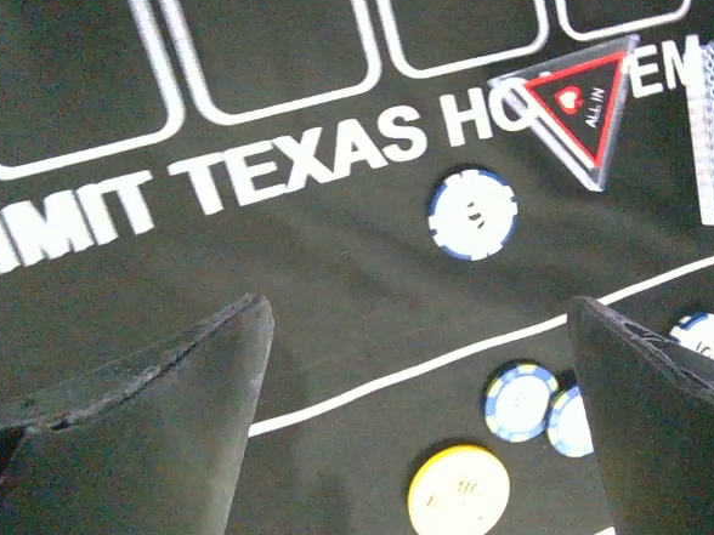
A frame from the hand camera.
After mirroring the image left-to-right, which would appear higher, the yellow disc or the blue-white chip located at (474, 210)?
the blue-white chip
Is pulling the blue-and-white chip located at (571, 440) to the left in the photo a way to move it away from the yellow disc?
no
In this photo, which edge of the yellow disc faces toward the blue-and-white chip located at (571, 440): left or right?
right
Scanning the photo from top to bottom, which of the blue-and-white chip located at (571, 440) or the blue-white chip located at (474, 210) would you reach last?
the blue-and-white chip
